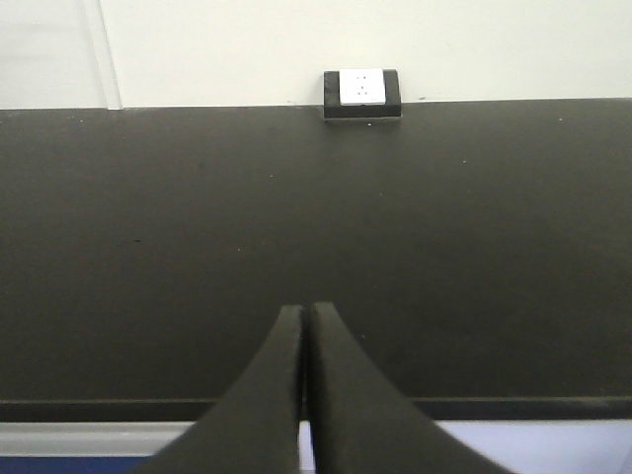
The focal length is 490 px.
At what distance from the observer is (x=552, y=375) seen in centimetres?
37.6

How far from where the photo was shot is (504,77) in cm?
96.1

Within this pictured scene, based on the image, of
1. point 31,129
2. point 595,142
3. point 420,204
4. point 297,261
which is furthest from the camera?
point 31,129

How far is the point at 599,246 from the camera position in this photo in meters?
0.526

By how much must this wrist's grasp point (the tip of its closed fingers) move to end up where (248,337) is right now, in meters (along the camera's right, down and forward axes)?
(-0.051, 0.076, 0.303)

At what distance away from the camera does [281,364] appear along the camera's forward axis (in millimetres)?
87

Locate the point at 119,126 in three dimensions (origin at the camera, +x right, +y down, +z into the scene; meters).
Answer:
(-0.347, -0.165, 0.908)

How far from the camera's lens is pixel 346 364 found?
87mm

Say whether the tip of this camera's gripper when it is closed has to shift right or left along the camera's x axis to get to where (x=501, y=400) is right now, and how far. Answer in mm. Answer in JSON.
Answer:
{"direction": "right", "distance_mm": 141}

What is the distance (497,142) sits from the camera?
787 millimetres

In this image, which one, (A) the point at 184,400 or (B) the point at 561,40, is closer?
(A) the point at 184,400

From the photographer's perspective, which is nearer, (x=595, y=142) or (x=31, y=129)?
(x=595, y=142)

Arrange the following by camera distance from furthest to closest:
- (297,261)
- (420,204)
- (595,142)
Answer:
(595,142)
(420,204)
(297,261)

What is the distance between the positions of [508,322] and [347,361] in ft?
1.266

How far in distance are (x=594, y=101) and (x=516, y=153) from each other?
1.114 ft

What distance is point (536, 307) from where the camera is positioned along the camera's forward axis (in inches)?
17.44

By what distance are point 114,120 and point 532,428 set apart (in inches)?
33.72

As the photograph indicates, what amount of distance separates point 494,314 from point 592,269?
13.5 centimetres

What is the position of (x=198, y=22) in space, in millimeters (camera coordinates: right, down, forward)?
(-203, -364, 922)

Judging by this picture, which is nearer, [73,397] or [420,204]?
[73,397]

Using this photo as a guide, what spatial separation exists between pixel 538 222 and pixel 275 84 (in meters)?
0.592

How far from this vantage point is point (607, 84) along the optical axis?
3.169ft

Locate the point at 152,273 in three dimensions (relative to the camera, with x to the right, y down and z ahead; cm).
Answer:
(-16.1, 6.0, 50.9)

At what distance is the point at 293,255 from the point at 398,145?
347 millimetres

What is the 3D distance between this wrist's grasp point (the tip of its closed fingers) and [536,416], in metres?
0.309

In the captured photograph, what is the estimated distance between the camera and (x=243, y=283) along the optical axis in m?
0.488

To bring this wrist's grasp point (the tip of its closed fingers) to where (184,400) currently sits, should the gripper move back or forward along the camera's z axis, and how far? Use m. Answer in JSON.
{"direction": "forward", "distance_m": 0.249}
